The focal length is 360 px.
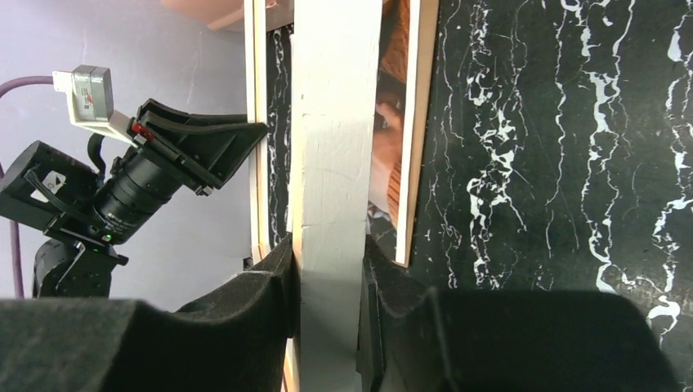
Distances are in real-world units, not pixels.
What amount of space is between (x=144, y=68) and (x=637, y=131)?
2.622 feet

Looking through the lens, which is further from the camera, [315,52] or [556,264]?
[556,264]

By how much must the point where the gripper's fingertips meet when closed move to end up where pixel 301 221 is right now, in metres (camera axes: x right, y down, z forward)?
(-0.006, -0.011, -0.042)

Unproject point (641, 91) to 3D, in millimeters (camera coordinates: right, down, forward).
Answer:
(280, -103, 333)

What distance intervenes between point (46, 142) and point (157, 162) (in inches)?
16.92

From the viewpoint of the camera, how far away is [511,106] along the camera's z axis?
0.418m

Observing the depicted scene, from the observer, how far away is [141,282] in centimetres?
72.1

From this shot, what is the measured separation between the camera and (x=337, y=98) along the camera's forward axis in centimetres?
9.8

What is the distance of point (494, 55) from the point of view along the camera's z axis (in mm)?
430

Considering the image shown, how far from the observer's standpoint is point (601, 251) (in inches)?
14.22

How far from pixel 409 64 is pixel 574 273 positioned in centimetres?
34.4

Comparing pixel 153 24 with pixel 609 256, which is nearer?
pixel 609 256

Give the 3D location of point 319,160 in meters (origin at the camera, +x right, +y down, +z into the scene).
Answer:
(-0.008, -0.011, 0.103)

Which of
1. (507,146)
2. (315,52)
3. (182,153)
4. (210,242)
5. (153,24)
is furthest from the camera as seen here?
(210,242)

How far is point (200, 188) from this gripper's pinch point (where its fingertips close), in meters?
0.271

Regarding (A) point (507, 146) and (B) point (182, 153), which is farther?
(A) point (507, 146)

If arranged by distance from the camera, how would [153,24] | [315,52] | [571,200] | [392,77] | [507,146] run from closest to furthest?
[315,52] < [571,200] < [507,146] < [392,77] < [153,24]

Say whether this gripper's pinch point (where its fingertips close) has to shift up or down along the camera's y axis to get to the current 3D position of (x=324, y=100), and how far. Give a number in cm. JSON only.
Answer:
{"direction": "up", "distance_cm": 4.5}

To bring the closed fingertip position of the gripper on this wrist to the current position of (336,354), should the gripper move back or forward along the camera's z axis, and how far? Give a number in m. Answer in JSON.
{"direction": "back", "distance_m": 0.028}

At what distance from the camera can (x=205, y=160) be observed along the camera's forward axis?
1.219ft

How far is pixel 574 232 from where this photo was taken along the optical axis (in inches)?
14.87

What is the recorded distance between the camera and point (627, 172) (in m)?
0.343

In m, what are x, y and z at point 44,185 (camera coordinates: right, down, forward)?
(-0.283, -0.013, 0.328)

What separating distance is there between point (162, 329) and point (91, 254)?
384 millimetres

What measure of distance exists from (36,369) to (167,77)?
828 mm

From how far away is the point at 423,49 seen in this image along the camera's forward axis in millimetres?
495

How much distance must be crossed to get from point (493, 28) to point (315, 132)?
0.424 meters
